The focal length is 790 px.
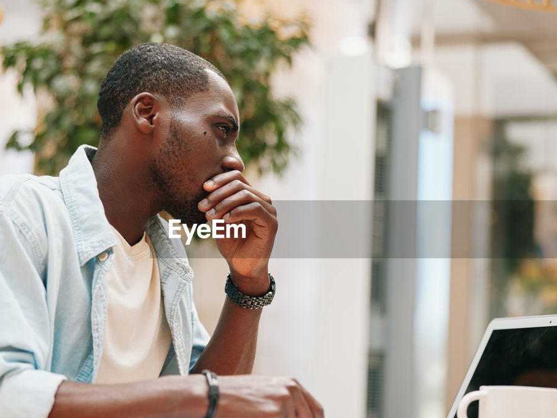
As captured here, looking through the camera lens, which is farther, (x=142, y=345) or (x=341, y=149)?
(x=341, y=149)

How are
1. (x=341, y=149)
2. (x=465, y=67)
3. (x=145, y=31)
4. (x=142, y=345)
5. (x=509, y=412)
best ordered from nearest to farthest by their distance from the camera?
(x=509, y=412) → (x=142, y=345) → (x=145, y=31) → (x=341, y=149) → (x=465, y=67)

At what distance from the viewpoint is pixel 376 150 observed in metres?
3.26

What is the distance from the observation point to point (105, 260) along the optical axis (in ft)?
3.67

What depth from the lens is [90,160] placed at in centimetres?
134

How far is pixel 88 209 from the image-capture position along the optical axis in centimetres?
114

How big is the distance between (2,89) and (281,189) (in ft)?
4.71

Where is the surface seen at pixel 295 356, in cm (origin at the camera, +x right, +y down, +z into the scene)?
(8, 66, 350)

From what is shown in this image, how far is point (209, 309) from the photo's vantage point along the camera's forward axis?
11.6ft

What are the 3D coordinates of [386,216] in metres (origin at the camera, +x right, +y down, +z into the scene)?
(0.44, 0.03, 3.25)

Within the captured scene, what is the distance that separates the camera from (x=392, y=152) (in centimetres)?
328

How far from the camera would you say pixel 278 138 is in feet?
8.86

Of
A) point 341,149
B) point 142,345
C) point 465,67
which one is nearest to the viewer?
point 142,345

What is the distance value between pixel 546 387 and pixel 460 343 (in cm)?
243

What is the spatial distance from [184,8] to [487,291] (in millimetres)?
1967

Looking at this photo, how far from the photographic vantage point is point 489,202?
371 cm

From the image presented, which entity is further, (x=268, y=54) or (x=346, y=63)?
(x=346, y=63)

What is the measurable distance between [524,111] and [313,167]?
1035 millimetres

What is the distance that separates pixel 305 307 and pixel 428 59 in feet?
4.41

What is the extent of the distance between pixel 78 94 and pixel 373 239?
4.31 feet

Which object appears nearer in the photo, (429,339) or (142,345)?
(142,345)

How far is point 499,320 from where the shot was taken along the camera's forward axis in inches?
57.9

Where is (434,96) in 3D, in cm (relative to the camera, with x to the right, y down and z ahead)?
(68, -49, 347)
